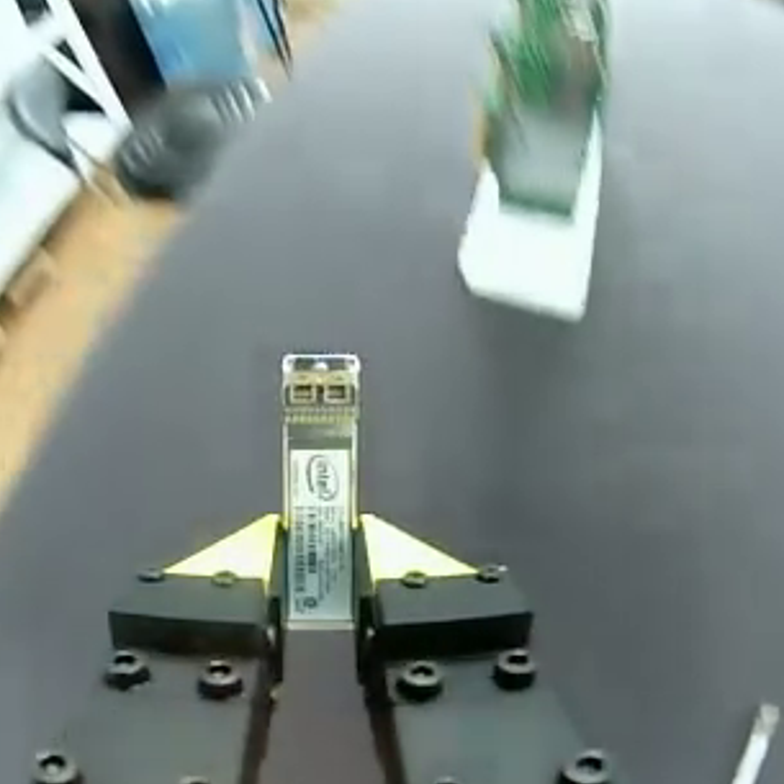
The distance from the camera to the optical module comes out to 113 mm.
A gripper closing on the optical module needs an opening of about 16 mm.
